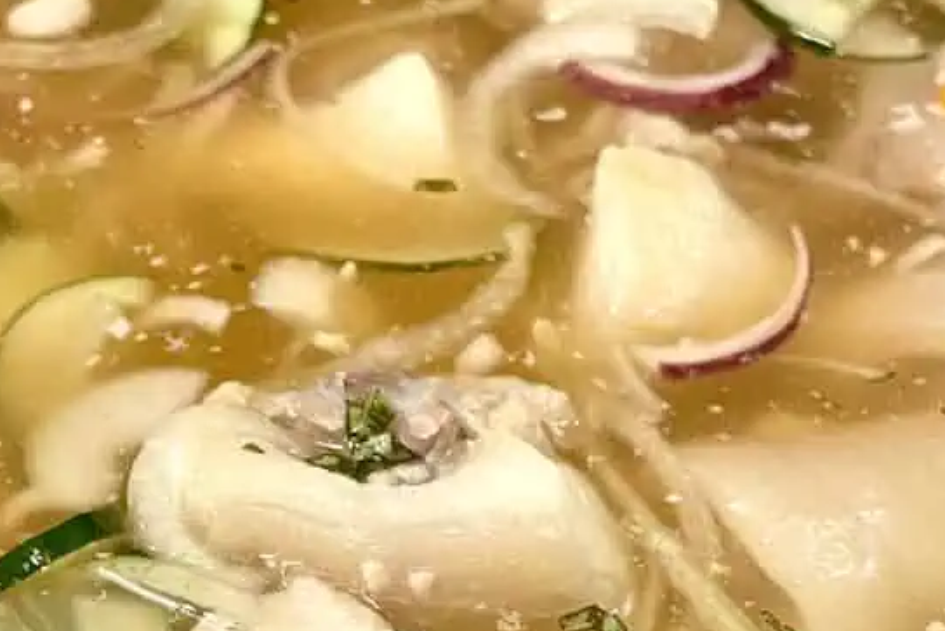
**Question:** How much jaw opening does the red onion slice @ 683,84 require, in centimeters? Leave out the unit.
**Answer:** 0.6

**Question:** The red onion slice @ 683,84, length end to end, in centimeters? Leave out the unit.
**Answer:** 3.5

